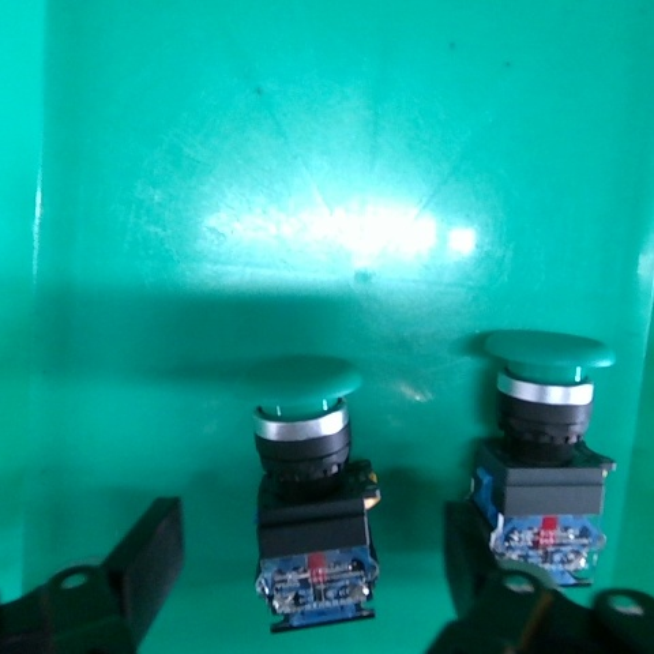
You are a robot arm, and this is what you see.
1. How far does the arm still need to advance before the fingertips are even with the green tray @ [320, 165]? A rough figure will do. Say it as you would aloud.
twenty-five millimetres
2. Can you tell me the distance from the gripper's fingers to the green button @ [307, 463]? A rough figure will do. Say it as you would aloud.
twenty-one millimetres
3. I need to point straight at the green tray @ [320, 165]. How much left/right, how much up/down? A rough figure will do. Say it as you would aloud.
one millimetre right, one hundred twelve millimetres up
